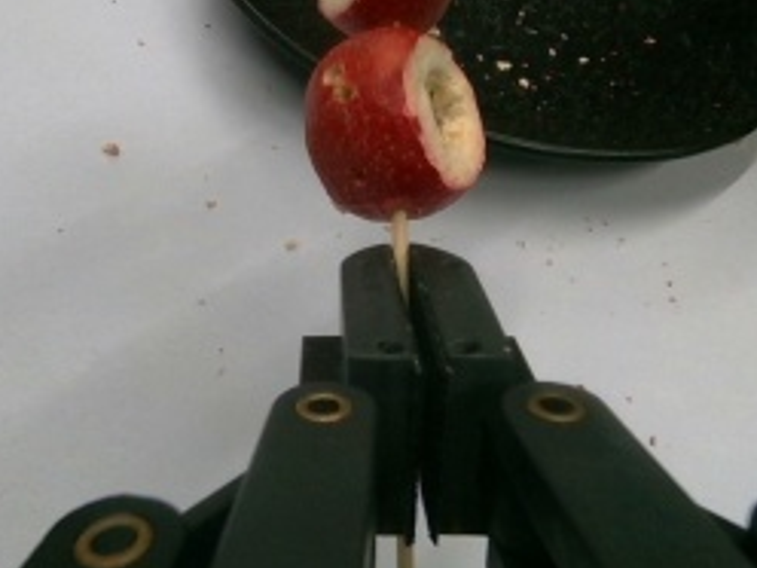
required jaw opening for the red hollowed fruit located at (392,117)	0.9 inches.
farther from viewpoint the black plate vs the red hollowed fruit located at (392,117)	The black plate.
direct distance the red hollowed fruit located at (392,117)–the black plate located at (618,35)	7.5 inches.
